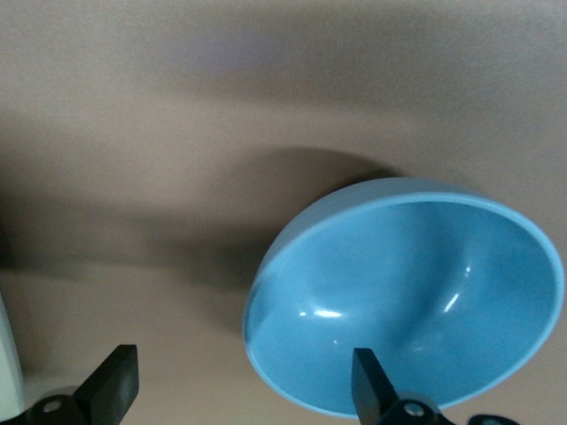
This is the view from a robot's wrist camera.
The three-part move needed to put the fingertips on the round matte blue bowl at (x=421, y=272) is 0.096 m to the right, 0.035 m up and 0.043 m forward.
